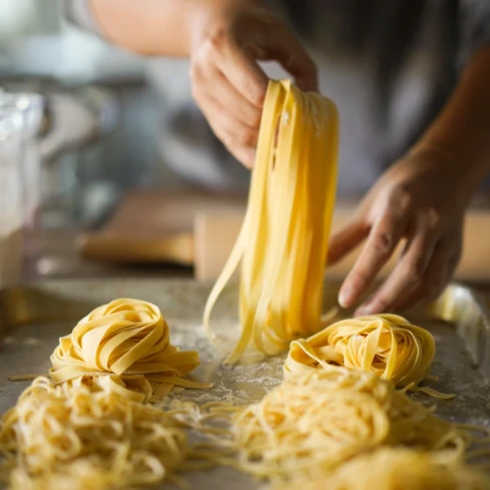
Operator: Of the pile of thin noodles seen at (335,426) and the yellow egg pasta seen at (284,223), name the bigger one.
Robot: the yellow egg pasta
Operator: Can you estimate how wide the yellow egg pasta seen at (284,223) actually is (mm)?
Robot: 65 mm
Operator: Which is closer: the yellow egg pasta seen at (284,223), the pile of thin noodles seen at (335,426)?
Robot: the pile of thin noodles
